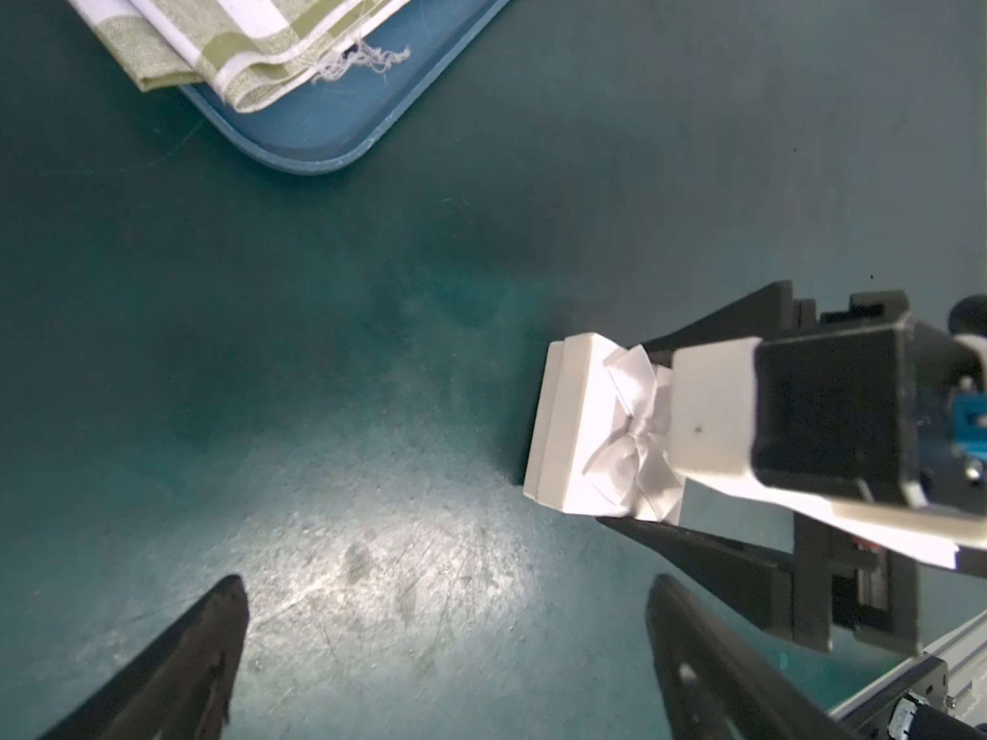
> Looking at this frame, should the TCP go left to align with the grey bow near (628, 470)?
no
> which direction should the robot hand go, and how much, to face the blue tray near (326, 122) straight on
In m, please. Reply in plain English.
Getting the TCP in line with the blue tray takes 0.046 m to the left and 0.091 m up.
> Compute the distance along the gripper's forward axis from the finger tips to the blue tray. In m, please. Reply in plain English.
The approach depth from the fingertips to the blue tray is about 0.125 m.
> Along the approach direction, how far must the gripper still advance to reach the grey bow? In m, please. Reply in plain English.
The fingertips would draw level with the grey bow after a forward move of 0.084 m.
